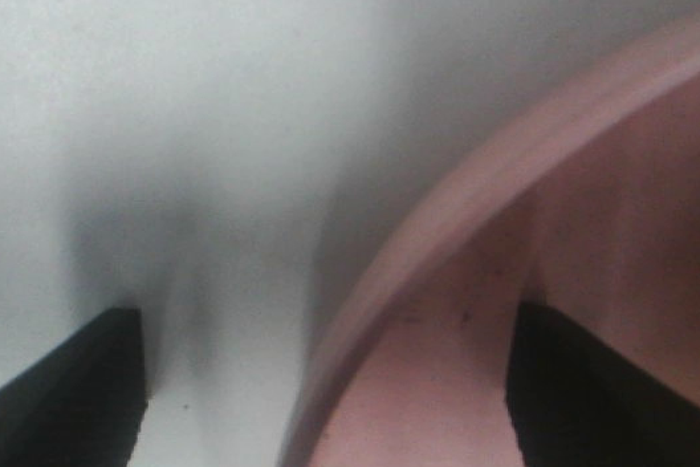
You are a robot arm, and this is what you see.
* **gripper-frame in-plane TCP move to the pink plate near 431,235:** Right 0.019m and up 0.022m
